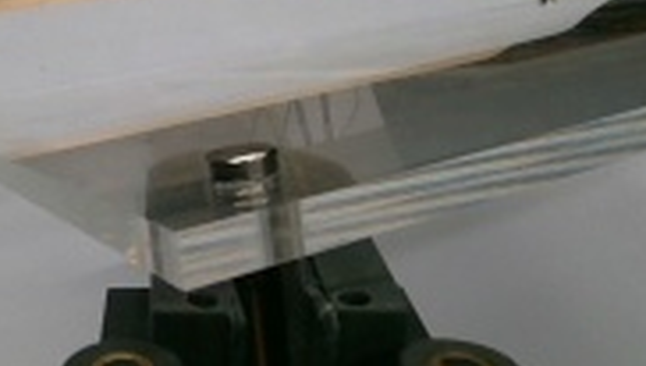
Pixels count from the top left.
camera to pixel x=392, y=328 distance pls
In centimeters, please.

approx. 7.9 cm

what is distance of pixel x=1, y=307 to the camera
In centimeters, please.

approx. 28.6 cm

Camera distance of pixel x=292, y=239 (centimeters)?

approx. 8.4 cm

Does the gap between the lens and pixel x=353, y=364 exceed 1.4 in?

yep

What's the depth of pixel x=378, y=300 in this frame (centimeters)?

approx. 8.0 cm

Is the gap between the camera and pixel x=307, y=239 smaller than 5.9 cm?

nope

